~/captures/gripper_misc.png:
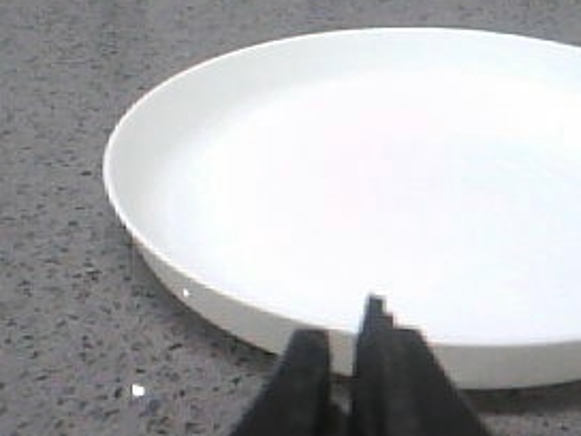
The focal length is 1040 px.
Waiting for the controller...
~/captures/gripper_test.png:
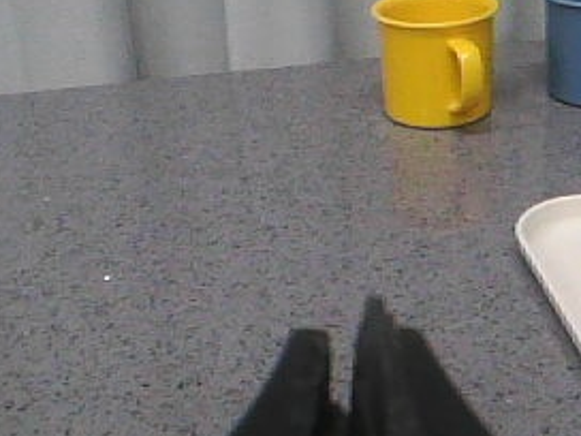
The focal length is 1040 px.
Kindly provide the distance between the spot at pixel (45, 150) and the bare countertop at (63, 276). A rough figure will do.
0.17 m
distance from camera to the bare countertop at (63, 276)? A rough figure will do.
0.50 m
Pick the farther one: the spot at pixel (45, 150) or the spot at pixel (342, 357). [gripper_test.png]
the spot at pixel (45, 150)
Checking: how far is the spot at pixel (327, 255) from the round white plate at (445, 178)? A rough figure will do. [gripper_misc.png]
0.06 m
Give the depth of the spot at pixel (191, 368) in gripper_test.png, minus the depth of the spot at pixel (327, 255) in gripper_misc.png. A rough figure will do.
0.15 m
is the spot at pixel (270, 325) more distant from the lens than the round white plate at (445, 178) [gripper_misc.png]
no
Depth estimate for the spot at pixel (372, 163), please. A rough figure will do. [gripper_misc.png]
0.32 m
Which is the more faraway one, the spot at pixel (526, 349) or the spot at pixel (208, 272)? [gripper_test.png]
the spot at pixel (208, 272)
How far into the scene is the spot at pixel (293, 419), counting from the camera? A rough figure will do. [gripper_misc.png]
0.10 m
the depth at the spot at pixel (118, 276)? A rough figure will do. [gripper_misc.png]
0.27 m
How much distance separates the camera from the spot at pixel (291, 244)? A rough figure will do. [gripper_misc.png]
0.28 m
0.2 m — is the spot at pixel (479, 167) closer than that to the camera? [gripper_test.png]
no
